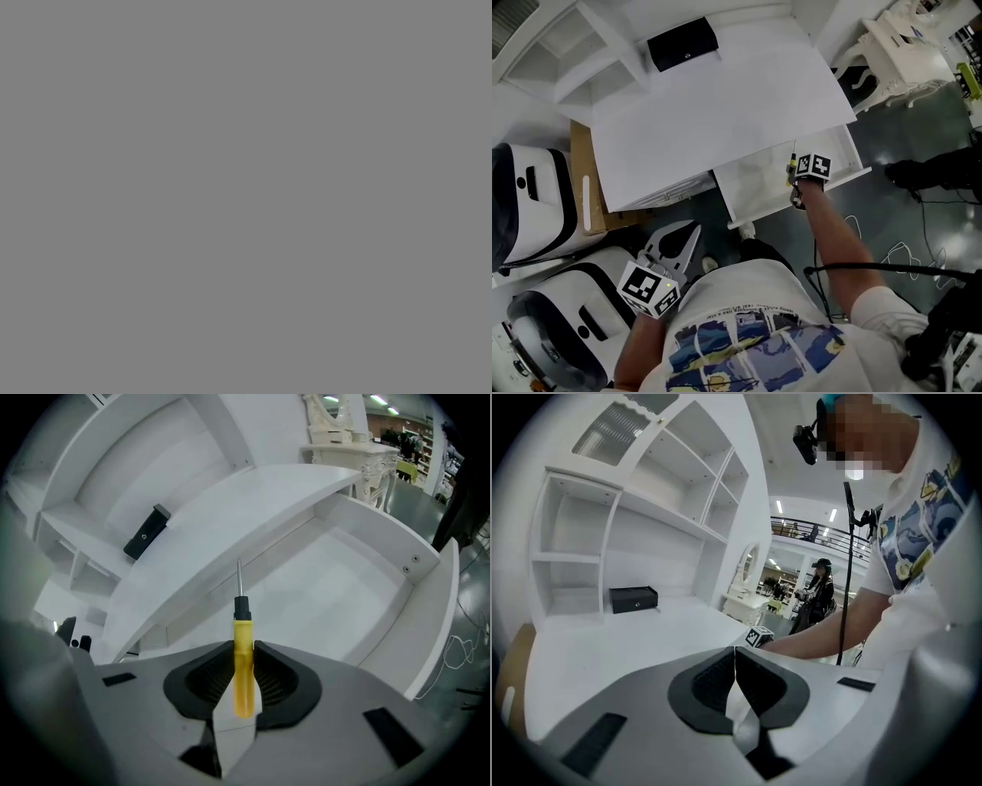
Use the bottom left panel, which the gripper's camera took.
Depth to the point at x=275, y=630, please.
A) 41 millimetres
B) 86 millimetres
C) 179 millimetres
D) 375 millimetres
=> C
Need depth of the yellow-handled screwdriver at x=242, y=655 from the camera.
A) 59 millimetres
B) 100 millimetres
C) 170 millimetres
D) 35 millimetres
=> B
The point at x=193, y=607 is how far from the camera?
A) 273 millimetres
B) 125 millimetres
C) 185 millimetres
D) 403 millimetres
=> A
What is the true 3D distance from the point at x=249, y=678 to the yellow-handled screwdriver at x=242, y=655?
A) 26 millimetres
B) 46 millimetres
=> A
